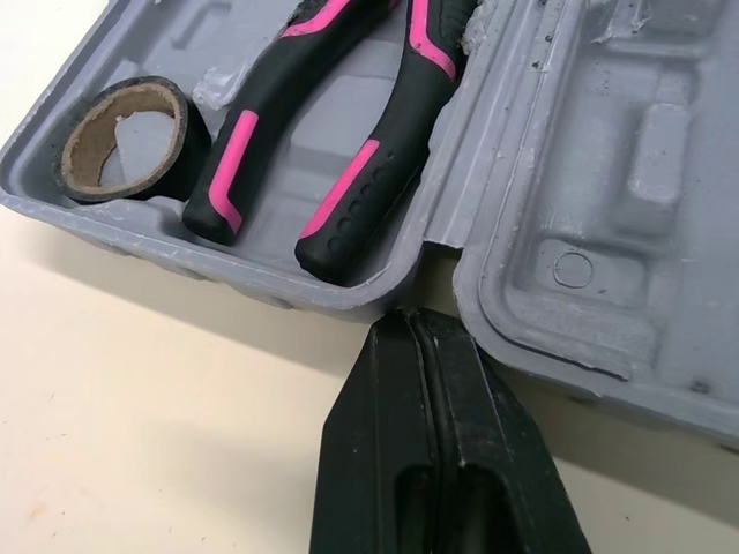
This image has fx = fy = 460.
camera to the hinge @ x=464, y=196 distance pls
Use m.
0.088
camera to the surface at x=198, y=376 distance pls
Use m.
0.107
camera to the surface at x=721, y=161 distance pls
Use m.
0.092
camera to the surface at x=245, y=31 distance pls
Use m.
0.133
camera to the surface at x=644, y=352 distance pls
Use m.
0.070
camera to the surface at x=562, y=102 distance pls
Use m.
0.093
